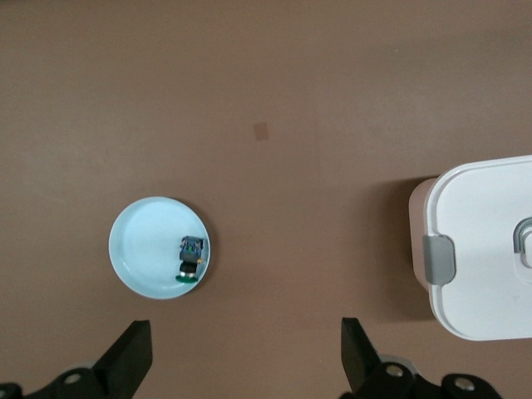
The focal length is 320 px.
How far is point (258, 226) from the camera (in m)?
0.579
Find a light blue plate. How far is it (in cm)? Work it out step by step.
Position in the image: (148, 230)
Endpoints: (159, 197), (159, 298)
Size in the image = 298 - 197 = 101 px
Real size ≈ 18.5 cm
Depth = focal length · real size / size in the image = 320 · 18.5 / 101 = 58.6 cm
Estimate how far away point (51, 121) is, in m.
0.586
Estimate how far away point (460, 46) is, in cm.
53.7
